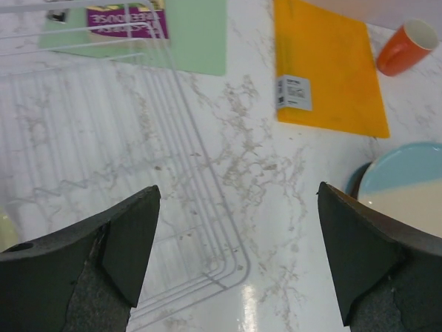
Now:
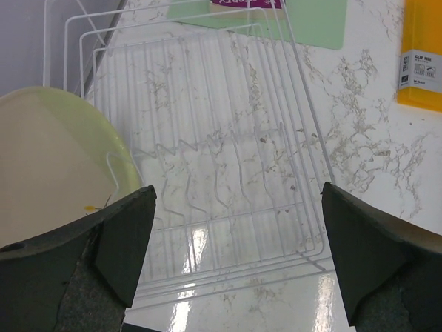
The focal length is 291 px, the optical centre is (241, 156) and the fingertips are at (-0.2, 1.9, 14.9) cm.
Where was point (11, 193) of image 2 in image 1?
out of view
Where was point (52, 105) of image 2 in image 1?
out of view
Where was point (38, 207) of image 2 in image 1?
out of view
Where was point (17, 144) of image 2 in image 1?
out of view
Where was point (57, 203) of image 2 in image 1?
out of view
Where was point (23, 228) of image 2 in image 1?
out of view
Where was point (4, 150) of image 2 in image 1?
out of view
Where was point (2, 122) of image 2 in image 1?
out of view
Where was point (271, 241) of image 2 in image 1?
[176, 268]
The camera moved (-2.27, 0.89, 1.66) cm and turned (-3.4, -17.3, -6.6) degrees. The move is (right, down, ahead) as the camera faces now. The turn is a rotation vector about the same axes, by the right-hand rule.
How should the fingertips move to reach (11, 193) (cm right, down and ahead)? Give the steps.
Match in image 1: out of view, so can't triangulate
Depth by eye ≈ 23.9 cm
Right of the camera ≈ -19.2 cm
Down from the camera ≈ 3.1 cm
Offset = (right, down, depth) - fingertips = (-19.2, 3.1, 23.9) - (-0.2, 1.9, 14.9) = (-19.0, 1.2, 9.0) cm
Between the fingers? no
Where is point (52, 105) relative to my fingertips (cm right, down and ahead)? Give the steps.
Match in image 1: out of view, so can't triangulate
Depth by eye ≈ 30.3 cm
Right of the camera ≈ -19.9 cm
Down from the camera ≈ -5.4 cm
Offset = (right, down, depth) - fingertips = (-19.9, -5.4, 30.3) - (-0.2, 1.9, 14.9) = (-19.7, -7.3, 15.4) cm
Between the fingers? no
